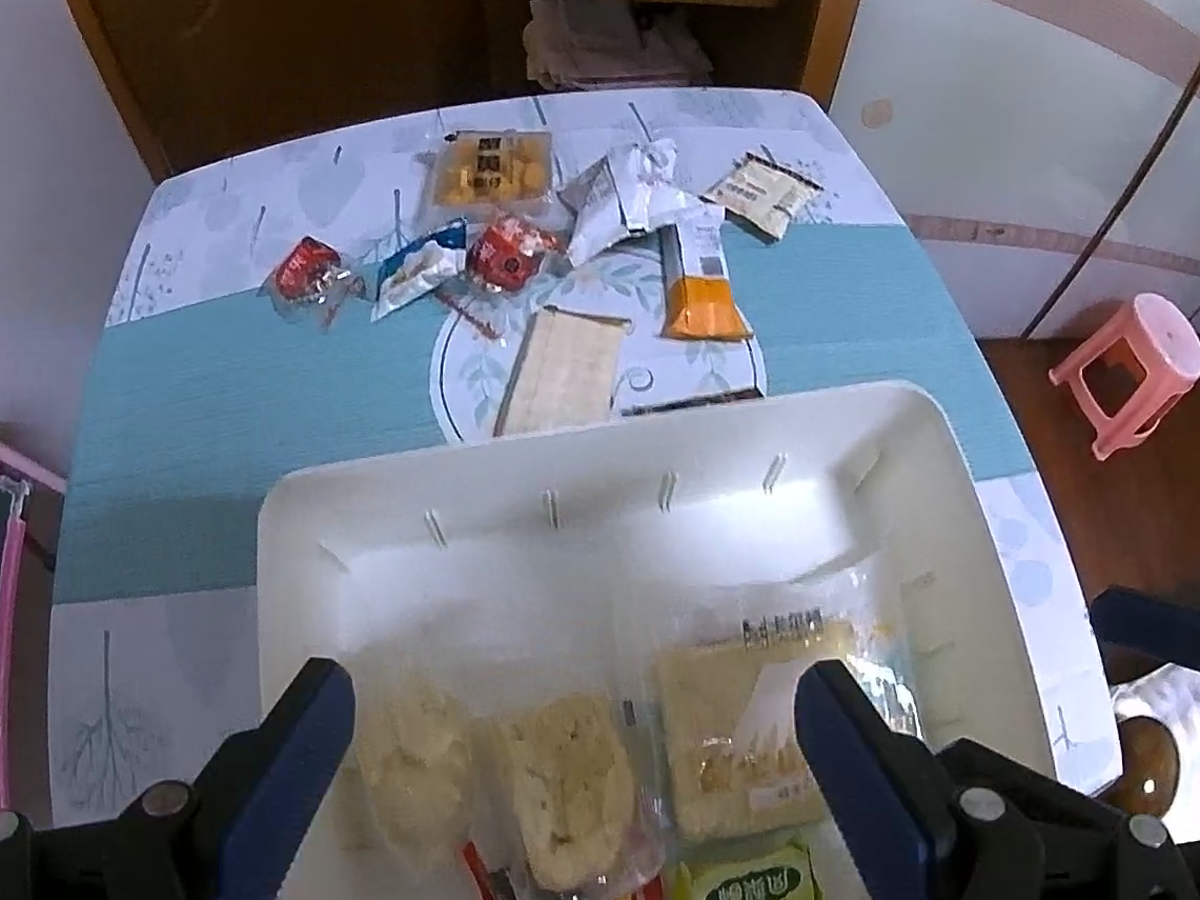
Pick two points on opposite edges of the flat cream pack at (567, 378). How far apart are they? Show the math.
Real span: about 6.0 cm
Edge pixels: (514, 367), (613, 389)
Span in pixels = sqrt((613 - 514)^2 + (389 - 367)^2) = 101 px
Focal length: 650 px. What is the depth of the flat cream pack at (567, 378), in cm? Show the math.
Distance from the camera = focal length * real span / span in pixels = 650 * 6.0 / 101 = 38.6 cm
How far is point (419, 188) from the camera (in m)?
0.465
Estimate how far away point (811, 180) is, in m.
0.448
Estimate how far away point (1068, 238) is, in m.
0.919
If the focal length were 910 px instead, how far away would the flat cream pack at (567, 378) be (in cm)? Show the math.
Distance from the camera = focal length * real span / span in pixels = 910 * 6.0 / 101 = 54.1 cm
